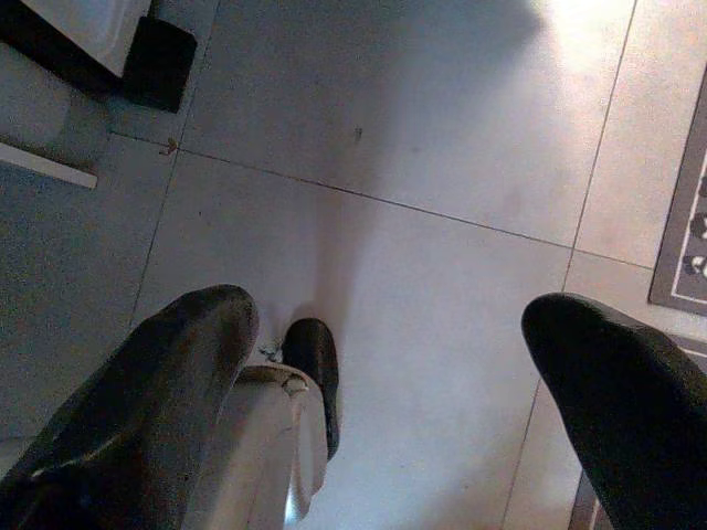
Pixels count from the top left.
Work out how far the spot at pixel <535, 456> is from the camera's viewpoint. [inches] About 23.8 inches
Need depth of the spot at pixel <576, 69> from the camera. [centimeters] About 61.3 centimeters
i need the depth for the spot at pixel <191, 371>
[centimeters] About 7.1 centimeters
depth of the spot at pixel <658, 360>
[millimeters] About 67 millimeters
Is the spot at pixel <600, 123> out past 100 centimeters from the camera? No
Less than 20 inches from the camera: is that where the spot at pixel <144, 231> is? No
